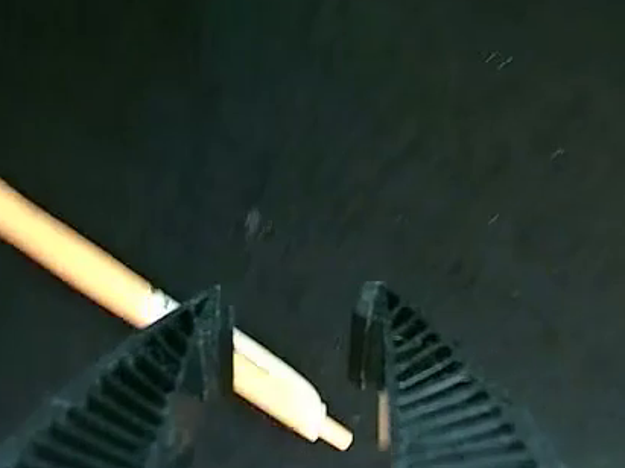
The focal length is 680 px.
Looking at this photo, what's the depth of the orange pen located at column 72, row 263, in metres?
0.201 metres
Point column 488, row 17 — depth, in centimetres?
22.9 centimetres
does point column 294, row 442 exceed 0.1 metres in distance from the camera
yes
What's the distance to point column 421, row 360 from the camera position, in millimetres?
110 millimetres
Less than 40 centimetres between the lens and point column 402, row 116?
yes
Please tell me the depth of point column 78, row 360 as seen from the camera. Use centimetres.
20.5 centimetres
